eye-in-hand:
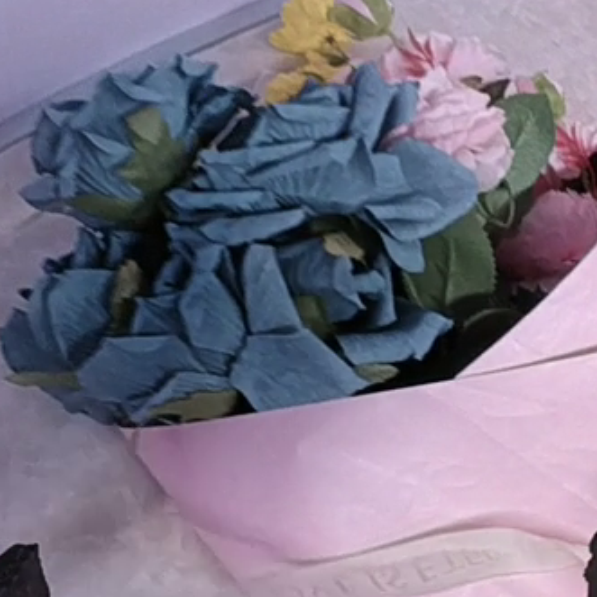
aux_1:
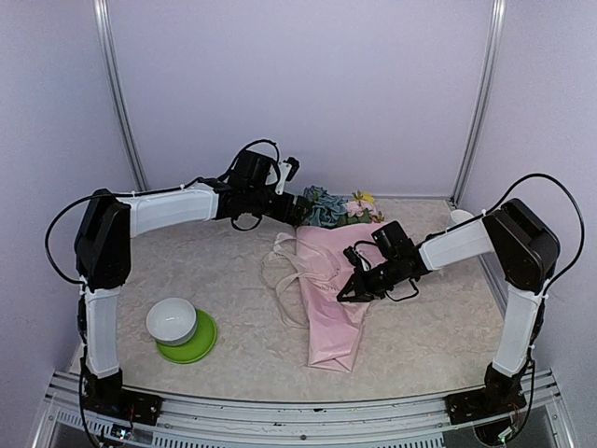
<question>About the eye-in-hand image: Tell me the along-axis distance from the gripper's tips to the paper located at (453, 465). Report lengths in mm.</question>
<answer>Roughly 93 millimeters</answer>
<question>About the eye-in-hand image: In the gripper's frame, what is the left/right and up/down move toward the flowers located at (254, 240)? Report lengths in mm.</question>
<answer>18 millimeters left; 4 millimeters up</answer>
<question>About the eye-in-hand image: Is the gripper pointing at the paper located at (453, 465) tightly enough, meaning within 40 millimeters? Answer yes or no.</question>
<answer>No</answer>
